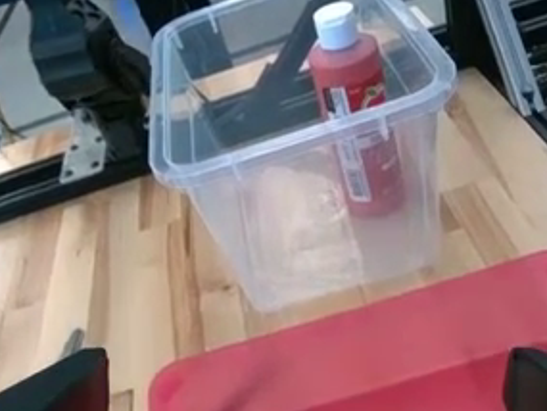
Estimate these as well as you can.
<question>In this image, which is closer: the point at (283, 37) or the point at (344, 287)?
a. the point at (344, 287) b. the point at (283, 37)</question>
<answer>a.</answer>
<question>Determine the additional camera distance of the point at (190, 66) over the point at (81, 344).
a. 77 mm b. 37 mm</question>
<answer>a.</answer>
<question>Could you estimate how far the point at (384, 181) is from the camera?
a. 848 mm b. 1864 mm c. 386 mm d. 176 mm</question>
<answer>c.</answer>
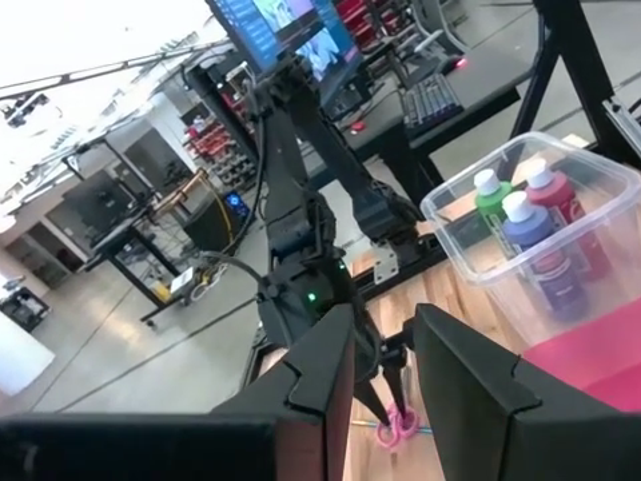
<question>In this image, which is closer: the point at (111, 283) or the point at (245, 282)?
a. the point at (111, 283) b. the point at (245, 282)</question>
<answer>b.</answer>
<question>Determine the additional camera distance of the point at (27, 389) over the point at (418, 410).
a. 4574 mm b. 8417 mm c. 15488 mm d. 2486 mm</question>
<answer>a.</answer>
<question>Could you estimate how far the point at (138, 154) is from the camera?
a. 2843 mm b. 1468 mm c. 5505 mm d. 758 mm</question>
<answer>c.</answer>
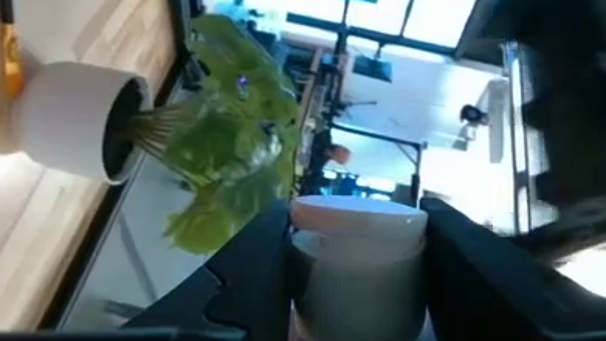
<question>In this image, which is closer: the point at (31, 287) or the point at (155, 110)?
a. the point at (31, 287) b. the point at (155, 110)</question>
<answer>b.</answer>
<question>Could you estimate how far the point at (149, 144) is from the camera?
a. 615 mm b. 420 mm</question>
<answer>b.</answer>
